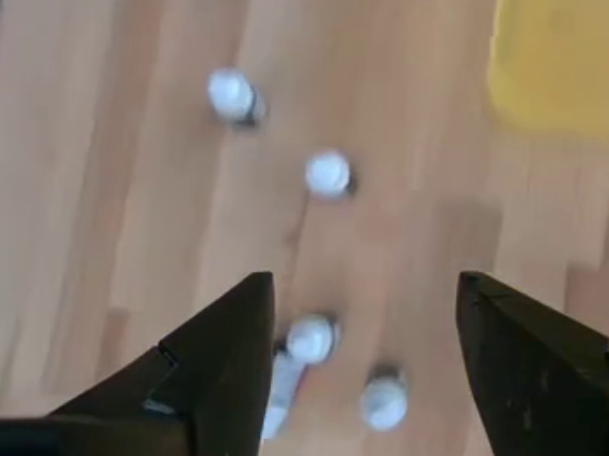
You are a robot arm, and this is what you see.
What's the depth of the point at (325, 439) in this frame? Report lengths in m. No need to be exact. Roughly 0.26 m.
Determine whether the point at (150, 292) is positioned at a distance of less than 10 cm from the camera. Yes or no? No.
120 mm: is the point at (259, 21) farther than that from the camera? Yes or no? Yes.
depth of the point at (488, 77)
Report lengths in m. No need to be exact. Roughly 0.25 m.
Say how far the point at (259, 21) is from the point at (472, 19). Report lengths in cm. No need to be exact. Roughly 10 cm.
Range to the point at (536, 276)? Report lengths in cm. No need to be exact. Roughly 24 cm.
